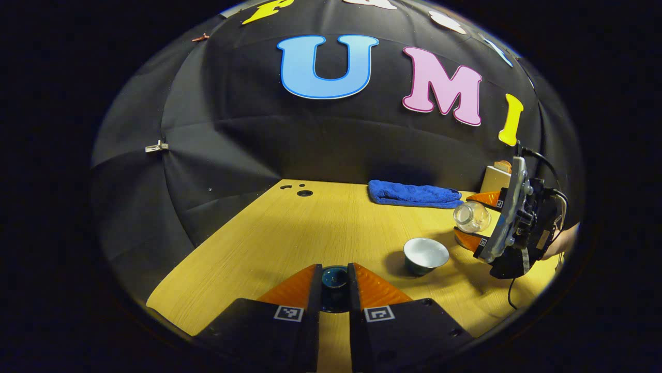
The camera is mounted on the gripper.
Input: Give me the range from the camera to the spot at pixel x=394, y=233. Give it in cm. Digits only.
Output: 36.1
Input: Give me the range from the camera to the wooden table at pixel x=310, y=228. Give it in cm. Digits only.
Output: 38.1
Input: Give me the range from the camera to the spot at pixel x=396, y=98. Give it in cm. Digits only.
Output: 44.3
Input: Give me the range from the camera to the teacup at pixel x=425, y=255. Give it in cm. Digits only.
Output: 24.7
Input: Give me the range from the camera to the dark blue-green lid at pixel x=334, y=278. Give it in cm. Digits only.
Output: 12.1
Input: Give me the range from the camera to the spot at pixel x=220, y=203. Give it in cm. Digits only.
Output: 59.5
